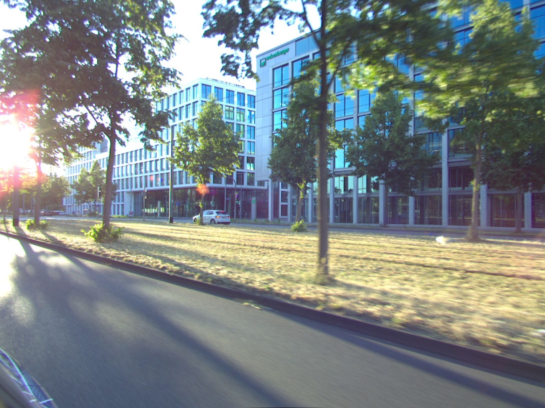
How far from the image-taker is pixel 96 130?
12453 millimetres

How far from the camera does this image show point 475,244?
13066mm

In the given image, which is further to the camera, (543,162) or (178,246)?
(543,162)

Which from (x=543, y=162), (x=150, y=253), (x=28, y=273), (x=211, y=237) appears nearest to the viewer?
(x=28, y=273)

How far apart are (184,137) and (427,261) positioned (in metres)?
22.4

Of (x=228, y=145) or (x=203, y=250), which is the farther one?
(x=228, y=145)

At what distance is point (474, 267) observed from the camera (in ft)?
24.7

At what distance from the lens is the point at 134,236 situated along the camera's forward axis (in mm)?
17152

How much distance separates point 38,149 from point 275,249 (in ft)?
53.8

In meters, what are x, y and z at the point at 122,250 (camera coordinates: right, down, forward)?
(-4.39, 1.34, 10.16)

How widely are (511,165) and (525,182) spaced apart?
218 cm

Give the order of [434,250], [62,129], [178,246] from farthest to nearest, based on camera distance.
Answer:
[62,129] → [178,246] → [434,250]

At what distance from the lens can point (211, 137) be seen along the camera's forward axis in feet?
90.1

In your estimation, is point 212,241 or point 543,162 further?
point 543,162

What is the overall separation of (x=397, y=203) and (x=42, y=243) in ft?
124

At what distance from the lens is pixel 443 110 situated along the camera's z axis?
482cm

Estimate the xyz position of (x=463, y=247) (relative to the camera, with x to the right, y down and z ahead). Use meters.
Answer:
(7.06, 1.55, 12.22)

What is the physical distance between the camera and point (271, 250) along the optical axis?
1106cm

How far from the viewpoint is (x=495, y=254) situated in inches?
390

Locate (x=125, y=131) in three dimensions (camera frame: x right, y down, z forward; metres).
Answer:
(-5.97, -2.87, 14.15)

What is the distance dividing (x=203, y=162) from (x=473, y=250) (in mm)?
21052

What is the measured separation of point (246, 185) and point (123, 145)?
61.4 m

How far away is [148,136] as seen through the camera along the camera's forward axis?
11.2 m
